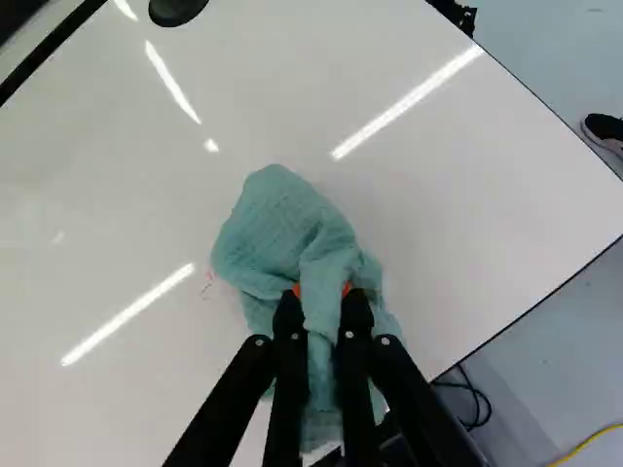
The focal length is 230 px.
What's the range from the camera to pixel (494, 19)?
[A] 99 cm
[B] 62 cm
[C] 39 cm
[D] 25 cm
[A] 99 cm
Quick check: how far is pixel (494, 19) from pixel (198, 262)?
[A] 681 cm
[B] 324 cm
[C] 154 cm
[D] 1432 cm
[C] 154 cm
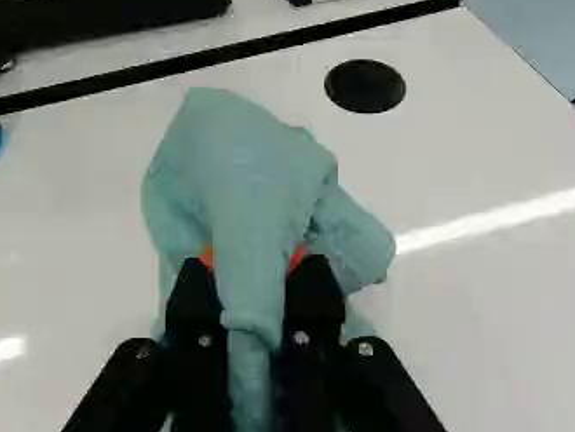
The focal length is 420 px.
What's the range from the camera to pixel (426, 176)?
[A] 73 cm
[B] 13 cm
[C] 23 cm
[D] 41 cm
[D] 41 cm
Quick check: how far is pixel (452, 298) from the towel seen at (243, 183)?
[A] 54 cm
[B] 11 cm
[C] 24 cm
[C] 24 cm
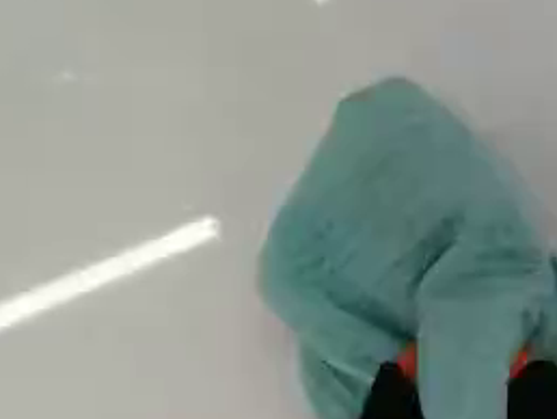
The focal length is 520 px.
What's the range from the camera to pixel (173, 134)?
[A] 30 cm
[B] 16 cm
[A] 30 cm
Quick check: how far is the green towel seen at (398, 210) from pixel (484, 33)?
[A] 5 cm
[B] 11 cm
[B] 11 cm
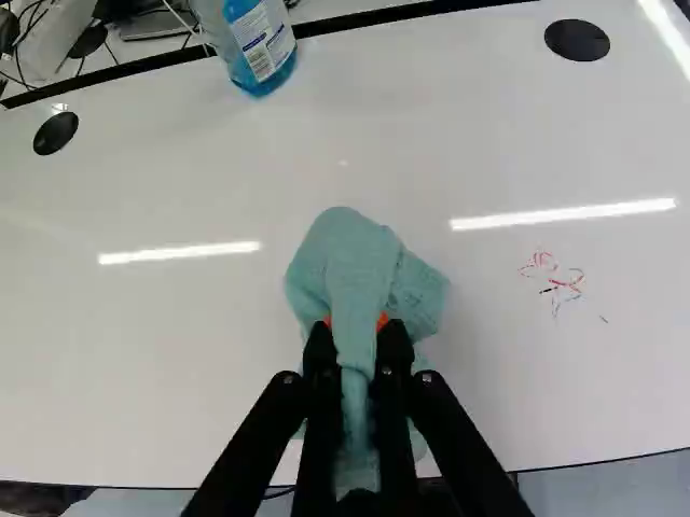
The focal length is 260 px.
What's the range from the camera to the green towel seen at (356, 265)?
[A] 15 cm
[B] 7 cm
[A] 15 cm
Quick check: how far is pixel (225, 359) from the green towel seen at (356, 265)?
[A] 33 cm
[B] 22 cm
[B] 22 cm
